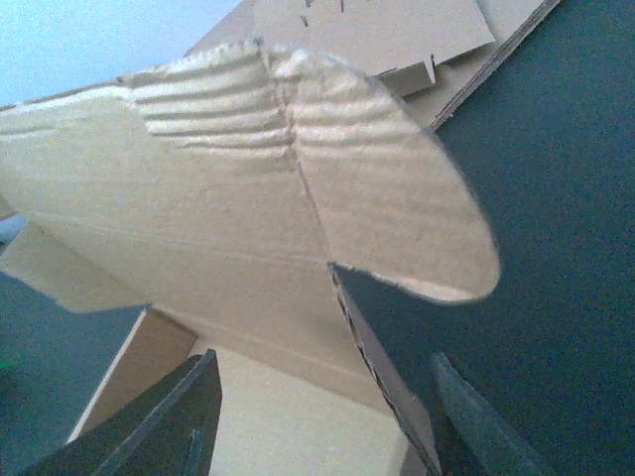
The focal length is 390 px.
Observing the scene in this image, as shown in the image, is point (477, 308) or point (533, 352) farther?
point (477, 308)

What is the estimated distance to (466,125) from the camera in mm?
298

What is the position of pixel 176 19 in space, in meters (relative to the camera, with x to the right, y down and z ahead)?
(-0.231, -0.370, 0.647)

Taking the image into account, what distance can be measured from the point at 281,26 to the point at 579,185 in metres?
0.446

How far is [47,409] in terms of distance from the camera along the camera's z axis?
12.64 inches

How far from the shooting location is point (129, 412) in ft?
0.215

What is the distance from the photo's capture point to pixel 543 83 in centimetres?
28.8

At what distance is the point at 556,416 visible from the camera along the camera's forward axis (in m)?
0.172

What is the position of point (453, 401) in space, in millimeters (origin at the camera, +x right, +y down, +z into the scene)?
(30, 34, 82)

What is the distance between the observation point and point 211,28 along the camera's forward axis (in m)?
0.685

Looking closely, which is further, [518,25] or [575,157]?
[518,25]

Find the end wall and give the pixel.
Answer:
[382,367]

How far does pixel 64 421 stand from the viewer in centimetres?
30.4

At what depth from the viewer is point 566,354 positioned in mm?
184

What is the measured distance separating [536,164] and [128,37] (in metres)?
0.635

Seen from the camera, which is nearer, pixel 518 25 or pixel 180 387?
pixel 180 387

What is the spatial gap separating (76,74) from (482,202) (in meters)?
0.632
